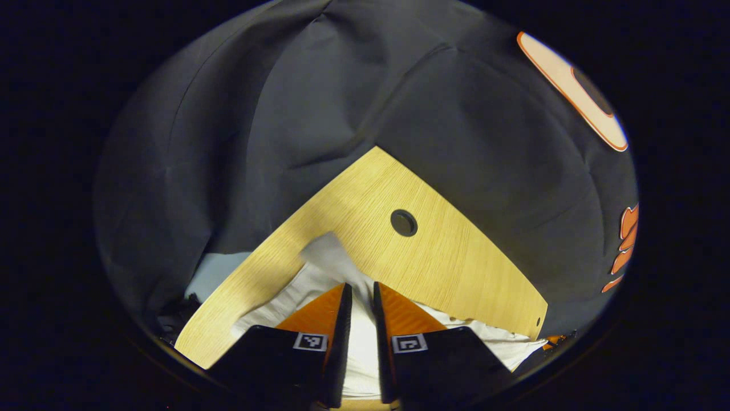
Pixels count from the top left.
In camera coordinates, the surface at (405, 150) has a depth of 35.9cm.
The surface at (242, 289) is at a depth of 16.7cm.
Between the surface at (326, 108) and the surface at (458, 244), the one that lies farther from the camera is the surface at (458, 244).
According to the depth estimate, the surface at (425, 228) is 34.2cm from the camera.
